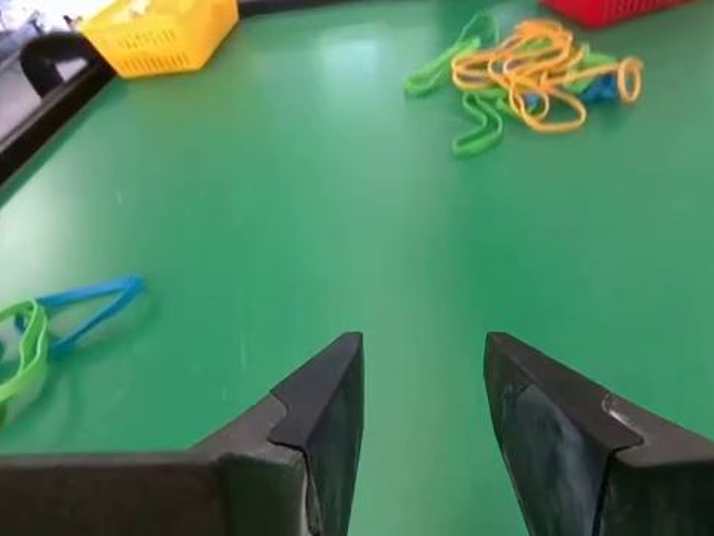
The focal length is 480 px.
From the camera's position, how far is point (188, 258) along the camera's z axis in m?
0.288

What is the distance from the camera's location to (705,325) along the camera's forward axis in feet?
0.627

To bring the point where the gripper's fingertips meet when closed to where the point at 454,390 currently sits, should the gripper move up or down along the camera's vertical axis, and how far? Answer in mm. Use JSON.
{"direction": "down", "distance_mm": 30}

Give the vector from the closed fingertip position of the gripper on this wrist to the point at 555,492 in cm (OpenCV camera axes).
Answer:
(1.5, 1.4, -3.8)

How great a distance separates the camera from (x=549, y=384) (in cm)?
7.6

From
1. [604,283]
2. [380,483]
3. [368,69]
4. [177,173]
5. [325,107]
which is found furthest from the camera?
[368,69]

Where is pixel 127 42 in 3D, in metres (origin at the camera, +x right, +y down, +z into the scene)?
(-0.214, -0.211, 0.459)

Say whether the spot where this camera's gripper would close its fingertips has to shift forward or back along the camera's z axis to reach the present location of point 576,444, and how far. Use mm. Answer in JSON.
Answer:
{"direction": "back", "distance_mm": 45}

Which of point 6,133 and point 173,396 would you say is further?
point 6,133

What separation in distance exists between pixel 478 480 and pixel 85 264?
26.1 centimetres

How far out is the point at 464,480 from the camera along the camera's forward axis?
170 millimetres

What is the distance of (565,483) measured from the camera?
0.222ft

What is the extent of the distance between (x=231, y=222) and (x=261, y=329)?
92mm

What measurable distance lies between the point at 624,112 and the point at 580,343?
7.32 inches

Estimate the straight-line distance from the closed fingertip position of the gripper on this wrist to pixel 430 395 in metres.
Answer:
0.094

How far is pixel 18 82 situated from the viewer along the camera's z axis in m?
3.099

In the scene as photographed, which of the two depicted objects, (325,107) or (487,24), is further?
(487,24)

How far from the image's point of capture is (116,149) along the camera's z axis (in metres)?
0.401

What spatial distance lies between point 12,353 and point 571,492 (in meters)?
0.288

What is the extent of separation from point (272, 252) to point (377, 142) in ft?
0.376

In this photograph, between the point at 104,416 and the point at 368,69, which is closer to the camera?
the point at 104,416

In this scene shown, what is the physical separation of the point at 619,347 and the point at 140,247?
27.0 centimetres

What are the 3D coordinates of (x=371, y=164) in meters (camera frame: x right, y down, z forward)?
(0.010, -0.068, 0.316)

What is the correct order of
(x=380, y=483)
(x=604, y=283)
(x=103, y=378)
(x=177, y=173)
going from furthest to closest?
(x=177, y=173) → (x=103, y=378) → (x=604, y=283) → (x=380, y=483)

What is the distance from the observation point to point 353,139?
0.340m

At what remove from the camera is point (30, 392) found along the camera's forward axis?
24.0cm

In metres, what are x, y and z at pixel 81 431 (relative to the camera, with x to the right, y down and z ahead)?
(-0.123, 0.073, 0.219)
